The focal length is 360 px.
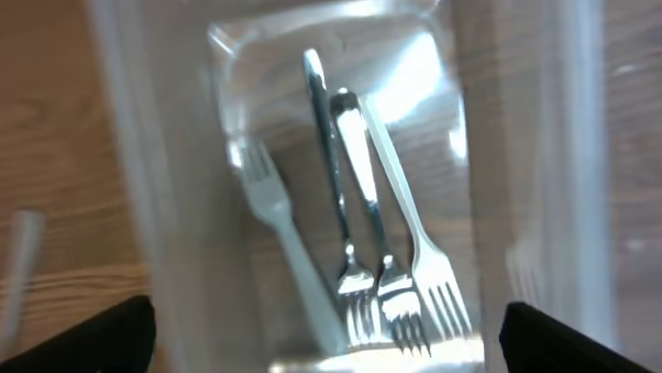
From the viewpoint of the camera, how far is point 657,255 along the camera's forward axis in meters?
0.245

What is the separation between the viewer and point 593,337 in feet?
0.836

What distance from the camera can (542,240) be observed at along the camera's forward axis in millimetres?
246

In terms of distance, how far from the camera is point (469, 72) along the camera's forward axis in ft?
0.754

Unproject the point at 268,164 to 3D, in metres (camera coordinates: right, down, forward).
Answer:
(-0.042, -0.015, 0.242)

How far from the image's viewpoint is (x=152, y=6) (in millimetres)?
230

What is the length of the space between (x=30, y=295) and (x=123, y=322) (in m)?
0.259

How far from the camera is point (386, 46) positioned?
0.229 metres

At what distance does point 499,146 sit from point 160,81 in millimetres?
230

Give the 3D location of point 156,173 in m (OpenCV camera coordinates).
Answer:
(-0.121, -0.009, 0.247)

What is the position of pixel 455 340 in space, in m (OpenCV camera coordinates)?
(0.090, 0.111, 0.257)

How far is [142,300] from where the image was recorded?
90 mm

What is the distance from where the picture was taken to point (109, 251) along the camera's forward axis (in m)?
0.256

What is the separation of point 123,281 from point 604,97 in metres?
0.354

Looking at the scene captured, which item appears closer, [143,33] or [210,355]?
[143,33]

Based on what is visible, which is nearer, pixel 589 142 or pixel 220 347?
pixel 589 142

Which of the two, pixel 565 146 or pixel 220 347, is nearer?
pixel 565 146

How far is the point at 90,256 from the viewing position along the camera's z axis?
25.7 centimetres

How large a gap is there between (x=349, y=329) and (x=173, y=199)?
0.510 feet

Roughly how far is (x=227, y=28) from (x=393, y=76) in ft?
0.365

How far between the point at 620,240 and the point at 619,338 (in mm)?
73
